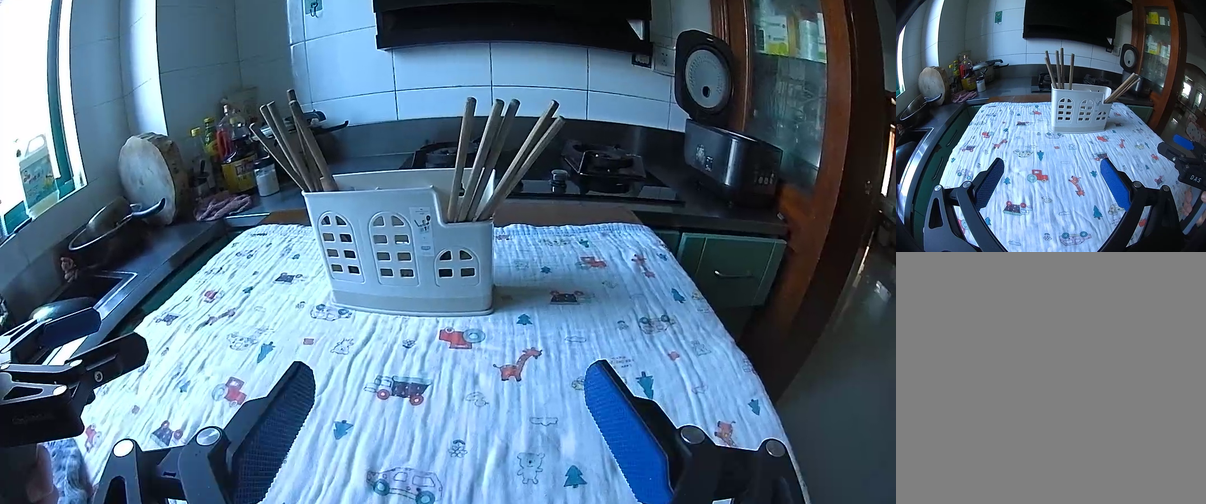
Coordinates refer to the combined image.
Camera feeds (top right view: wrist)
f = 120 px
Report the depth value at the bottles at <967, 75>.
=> The bottles at <967, 75> have a depth from the camera of 0.660 metres.
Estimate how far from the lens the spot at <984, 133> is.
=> The distance between the camera and the spot at <984, 133> comes out to 0.359 metres.
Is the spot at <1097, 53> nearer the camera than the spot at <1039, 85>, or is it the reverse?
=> Between the spot at <1097, 53> and the spot at <1039, 85>, the lens is nearest to the spot at <1039, 85>.
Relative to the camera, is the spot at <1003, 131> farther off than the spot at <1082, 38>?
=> no
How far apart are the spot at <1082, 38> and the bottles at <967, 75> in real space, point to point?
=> Between the spot at <1082, 38> and the bottles at <967, 75>, the distance is 1.039 metres.
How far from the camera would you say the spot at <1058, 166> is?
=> Seen from the camera, the spot at <1058, 166> lies at a depth of 0.274 metres.
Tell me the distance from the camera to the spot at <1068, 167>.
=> The camera sees the spot at <1068, 167> at a depth of 0.272 metres.
